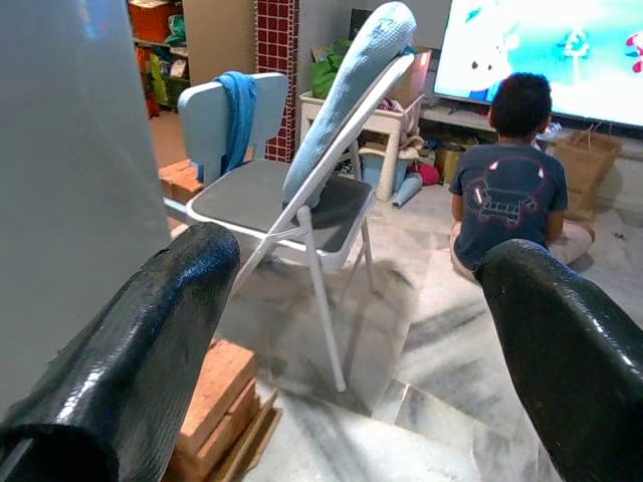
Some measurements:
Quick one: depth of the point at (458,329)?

The depth is 1203 mm.

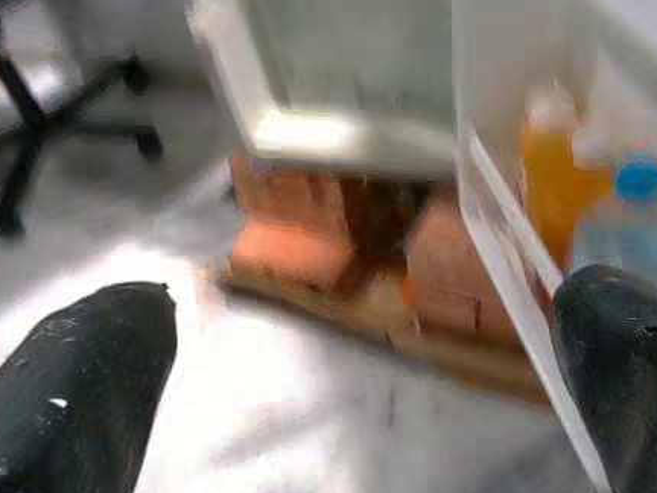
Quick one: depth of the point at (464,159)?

The depth is 608 mm.

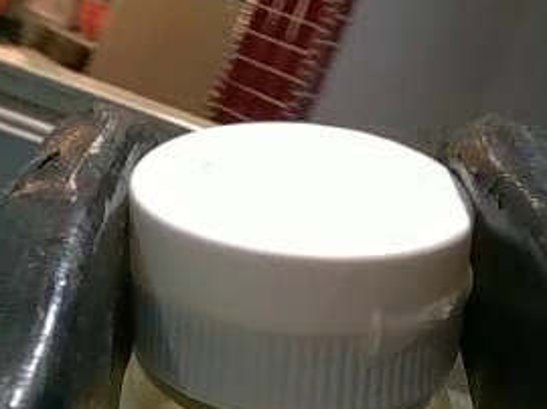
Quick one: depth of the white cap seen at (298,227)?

The depth is 75 mm.

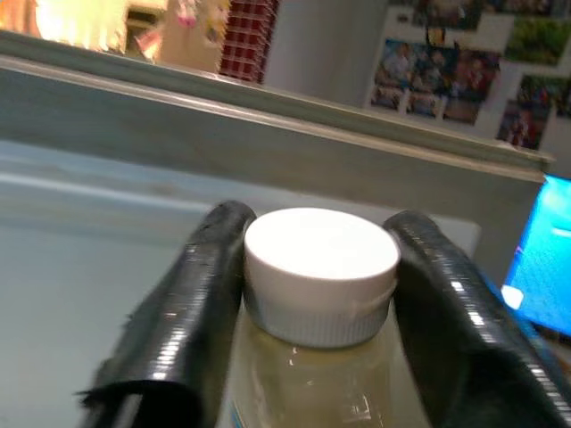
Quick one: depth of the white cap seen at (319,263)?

The depth is 73 mm.

